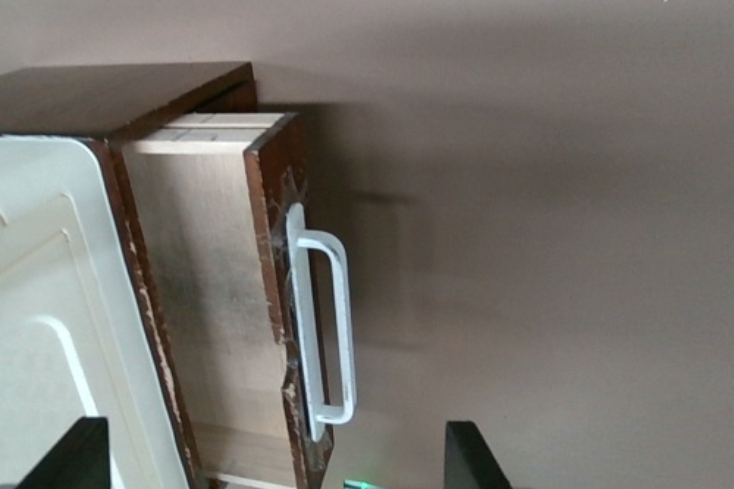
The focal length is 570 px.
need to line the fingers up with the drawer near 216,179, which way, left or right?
left
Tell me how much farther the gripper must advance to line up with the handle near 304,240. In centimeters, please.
around 22.7 cm
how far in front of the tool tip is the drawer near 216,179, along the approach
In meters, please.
around 0.209 m
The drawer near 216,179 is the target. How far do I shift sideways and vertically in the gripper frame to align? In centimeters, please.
left 4.9 cm, up 4.3 cm
